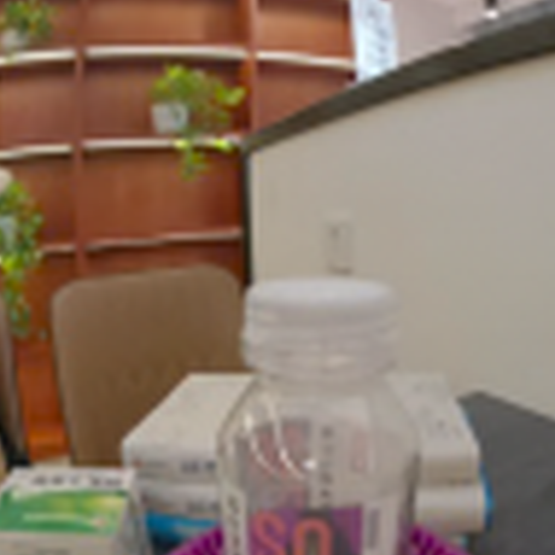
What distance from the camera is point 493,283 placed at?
1.816 feet

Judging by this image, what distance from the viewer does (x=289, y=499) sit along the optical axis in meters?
0.09

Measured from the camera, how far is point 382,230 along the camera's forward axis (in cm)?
75.6

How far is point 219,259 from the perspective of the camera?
2.47 meters

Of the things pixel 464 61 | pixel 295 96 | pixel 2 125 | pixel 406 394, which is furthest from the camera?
pixel 295 96

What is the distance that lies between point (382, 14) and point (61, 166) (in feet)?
5.77

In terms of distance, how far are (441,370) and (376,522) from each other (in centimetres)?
60.1

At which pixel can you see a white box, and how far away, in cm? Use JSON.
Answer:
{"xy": [195, 429], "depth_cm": 33.6}

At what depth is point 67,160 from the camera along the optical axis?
85.20 inches

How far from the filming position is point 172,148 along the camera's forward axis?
232.8cm

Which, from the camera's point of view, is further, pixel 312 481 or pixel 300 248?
pixel 300 248

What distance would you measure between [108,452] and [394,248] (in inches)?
24.31

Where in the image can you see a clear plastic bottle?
(318, 458)

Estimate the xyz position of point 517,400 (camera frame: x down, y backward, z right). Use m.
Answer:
(0.136, -0.521, 0.270)

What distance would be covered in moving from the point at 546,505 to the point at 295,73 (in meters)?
2.53

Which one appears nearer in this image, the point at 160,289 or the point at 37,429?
the point at 160,289

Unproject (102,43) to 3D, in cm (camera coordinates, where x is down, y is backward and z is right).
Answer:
(-103.7, -198.8, -78.0)

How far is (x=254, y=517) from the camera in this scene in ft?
0.30

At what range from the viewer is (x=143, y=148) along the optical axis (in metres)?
2.27

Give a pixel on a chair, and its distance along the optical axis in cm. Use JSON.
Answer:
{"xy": [148, 335], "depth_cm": 92.3}

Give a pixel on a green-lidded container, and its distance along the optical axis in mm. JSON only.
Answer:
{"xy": [55, 528], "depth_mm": 217}
